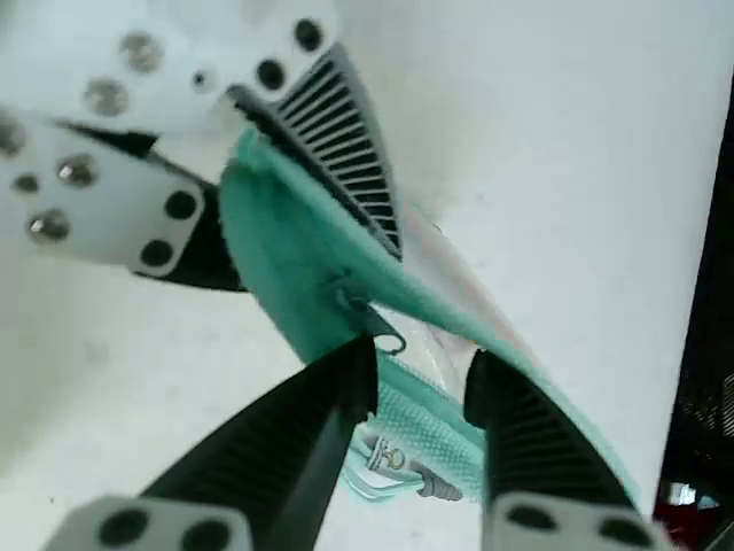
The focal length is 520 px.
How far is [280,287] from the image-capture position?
138 mm

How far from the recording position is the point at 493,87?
30.2 centimetres

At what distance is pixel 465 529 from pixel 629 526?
34.0cm

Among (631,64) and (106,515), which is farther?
(631,64)

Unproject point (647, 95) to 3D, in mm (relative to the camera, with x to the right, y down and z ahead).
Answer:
(192, -114, 349)

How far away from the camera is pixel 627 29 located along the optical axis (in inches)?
12.98

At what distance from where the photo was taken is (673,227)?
390mm

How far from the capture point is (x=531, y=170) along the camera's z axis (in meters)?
0.326

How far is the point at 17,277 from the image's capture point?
0.229m

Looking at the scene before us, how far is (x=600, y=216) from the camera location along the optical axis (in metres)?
0.358

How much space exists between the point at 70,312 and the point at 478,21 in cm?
25.7

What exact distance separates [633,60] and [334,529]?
356 mm

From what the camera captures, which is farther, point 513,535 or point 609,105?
point 609,105

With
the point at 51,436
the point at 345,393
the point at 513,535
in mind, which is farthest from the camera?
the point at 51,436

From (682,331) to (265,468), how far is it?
17.08 inches

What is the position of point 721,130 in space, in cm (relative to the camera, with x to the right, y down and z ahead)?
(26.9, -10.2, 38.7)

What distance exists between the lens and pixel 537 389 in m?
0.114

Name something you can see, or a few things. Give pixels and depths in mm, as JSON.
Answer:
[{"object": "pouch", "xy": [287, 237], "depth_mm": 138}]
